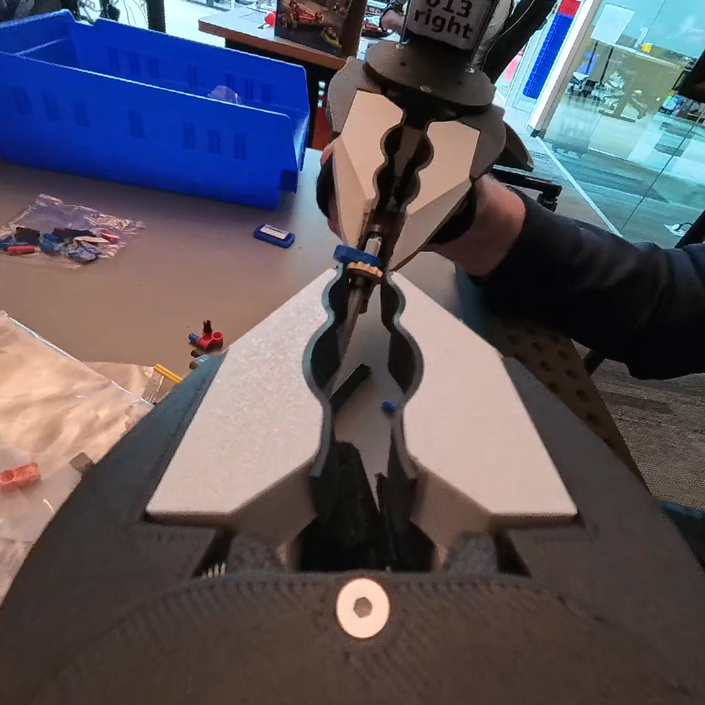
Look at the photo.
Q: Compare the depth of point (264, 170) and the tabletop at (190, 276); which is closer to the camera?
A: tabletop at (190, 276)
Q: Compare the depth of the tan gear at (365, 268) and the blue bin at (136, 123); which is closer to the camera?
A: tan gear
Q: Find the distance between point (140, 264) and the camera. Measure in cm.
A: 34.2
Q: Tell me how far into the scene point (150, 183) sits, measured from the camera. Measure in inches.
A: 16.5
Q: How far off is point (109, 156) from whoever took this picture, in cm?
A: 39.6
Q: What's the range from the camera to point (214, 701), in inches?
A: 1.8
